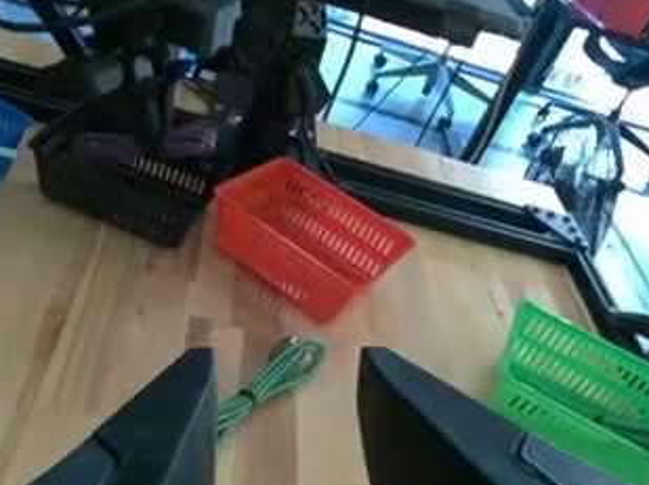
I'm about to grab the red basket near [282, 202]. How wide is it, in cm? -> Roughly 16.0 cm
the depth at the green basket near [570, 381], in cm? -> Roughly 58.1 cm
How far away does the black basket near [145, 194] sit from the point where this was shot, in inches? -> Roughly 22.1 in
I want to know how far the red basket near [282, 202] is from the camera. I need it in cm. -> Roughly 66.1 cm
